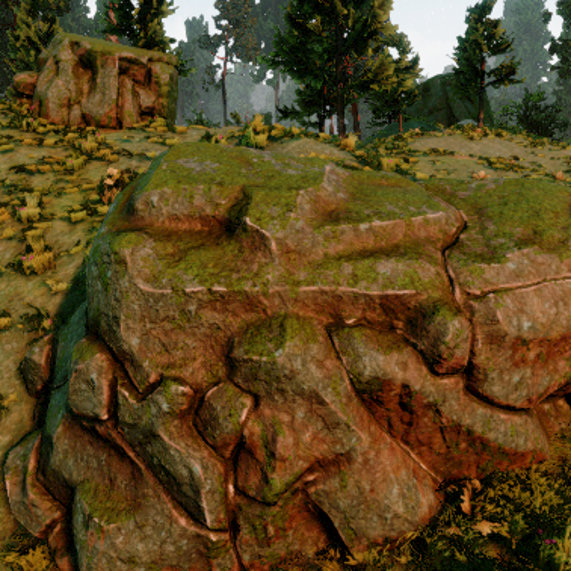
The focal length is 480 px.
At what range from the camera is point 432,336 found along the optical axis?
12.8 ft

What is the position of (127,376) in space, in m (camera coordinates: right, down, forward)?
(-1.29, 0.72, 3.90)

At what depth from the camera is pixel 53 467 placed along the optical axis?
4.36m

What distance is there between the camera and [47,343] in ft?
18.8

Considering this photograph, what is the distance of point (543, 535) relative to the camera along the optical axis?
4009mm

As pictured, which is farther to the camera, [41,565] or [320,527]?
[41,565]

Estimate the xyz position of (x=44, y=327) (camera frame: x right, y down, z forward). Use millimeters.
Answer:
(-3329, 552, 6452)

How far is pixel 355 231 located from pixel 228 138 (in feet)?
28.0

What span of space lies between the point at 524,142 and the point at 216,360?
20986mm

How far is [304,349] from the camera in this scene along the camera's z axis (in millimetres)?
3784

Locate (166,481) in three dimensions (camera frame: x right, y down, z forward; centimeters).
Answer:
(-94, 149, 388)

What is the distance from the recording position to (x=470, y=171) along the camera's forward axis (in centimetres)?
1506

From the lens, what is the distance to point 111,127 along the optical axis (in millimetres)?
12656

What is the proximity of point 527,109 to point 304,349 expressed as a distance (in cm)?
5343

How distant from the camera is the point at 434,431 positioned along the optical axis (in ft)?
13.8

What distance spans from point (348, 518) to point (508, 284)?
7.40 ft

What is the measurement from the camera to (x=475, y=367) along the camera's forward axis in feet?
13.5

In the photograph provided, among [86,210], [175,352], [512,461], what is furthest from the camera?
[86,210]

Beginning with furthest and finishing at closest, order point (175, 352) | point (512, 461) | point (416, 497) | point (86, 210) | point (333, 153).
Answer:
point (333, 153), point (86, 210), point (512, 461), point (416, 497), point (175, 352)

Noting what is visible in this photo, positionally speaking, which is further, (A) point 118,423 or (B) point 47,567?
(B) point 47,567

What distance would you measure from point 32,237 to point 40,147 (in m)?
3.65

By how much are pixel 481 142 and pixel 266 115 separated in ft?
189

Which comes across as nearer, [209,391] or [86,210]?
[209,391]
